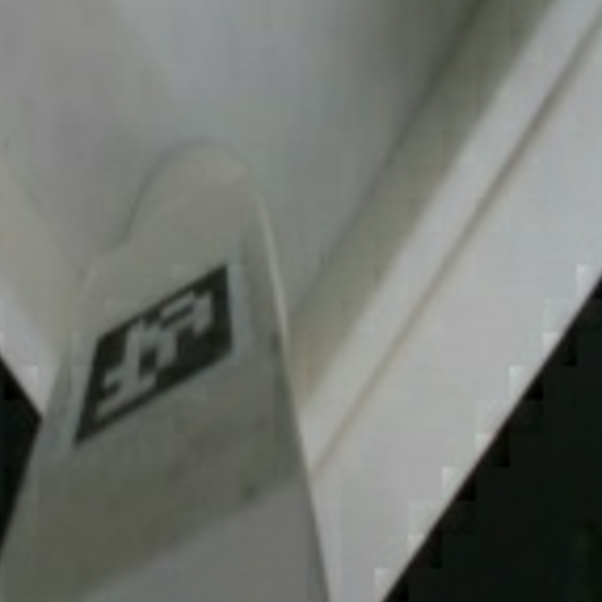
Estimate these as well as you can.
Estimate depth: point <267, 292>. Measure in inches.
Roughly 3 inches.

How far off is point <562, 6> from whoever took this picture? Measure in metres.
I'd say 0.12 metres.

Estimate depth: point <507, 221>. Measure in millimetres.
Roughly 125 millimetres from the viewpoint.

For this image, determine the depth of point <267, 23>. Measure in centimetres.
Maybe 14 centimetres.

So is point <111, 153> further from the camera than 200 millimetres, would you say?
nope

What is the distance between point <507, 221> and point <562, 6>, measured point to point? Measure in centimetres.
I get 2 centimetres.

